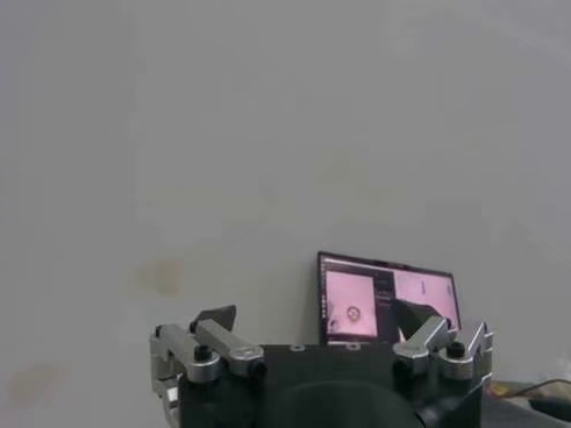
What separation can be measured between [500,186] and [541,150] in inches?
8.63

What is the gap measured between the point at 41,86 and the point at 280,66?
1.407ft

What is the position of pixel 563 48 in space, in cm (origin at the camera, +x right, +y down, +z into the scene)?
(88.8, -52.9, 119.1)

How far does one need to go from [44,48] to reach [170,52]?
198 millimetres

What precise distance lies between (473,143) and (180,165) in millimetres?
736

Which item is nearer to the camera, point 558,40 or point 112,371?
point 112,371

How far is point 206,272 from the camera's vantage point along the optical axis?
2.225 ft

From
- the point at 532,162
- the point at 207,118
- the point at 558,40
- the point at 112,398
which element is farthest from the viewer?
the point at 558,40

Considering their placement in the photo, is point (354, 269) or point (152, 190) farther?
point (354, 269)

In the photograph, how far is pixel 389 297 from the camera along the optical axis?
30.64 inches

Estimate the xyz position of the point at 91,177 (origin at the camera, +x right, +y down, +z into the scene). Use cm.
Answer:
(-31.6, -5.9, 63.3)

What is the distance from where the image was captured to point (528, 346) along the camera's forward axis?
947 millimetres

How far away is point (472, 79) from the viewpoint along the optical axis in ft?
3.305

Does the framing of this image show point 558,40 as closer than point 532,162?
No

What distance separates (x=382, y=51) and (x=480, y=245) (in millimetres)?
531

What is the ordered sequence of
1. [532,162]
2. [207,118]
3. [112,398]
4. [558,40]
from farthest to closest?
1. [558,40]
2. [532,162]
3. [207,118]
4. [112,398]

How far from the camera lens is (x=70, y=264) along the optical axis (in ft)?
1.988

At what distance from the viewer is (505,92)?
1.049 m

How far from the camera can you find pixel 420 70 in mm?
939

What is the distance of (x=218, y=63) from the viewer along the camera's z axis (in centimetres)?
74.4

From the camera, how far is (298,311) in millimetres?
728

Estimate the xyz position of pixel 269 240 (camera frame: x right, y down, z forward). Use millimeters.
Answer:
(-30, 50, 729)

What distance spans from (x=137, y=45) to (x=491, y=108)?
2.891ft
